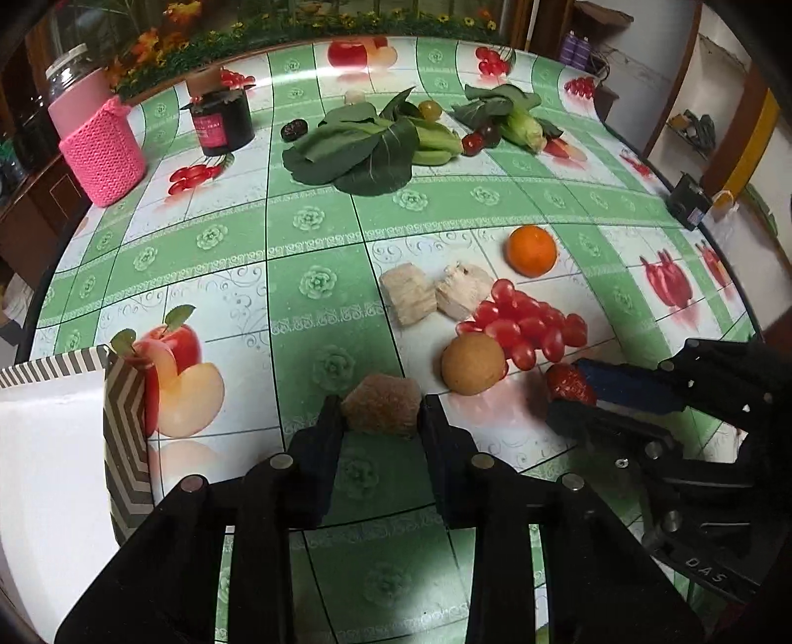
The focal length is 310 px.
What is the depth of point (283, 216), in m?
0.184
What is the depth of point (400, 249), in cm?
17.2
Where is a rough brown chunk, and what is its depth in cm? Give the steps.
Pixel: (381, 404)
Edge pixels: (344, 398), (418, 411)
Size in the image = √((418 − 344)² + (411 − 398)²) = 75 px
True size ≈ 2.8 cm
Depth = focal length × true size ÷ size in the image = 310 × 2.8 ÷ 75 = 11.6 cm
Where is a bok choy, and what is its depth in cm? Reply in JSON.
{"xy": [519, 127], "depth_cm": 23.3}
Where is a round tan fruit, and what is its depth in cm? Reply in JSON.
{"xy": [472, 364], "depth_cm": 11.9}
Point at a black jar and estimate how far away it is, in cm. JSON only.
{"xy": [222, 120], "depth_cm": 20.3}
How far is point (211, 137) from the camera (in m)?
0.213
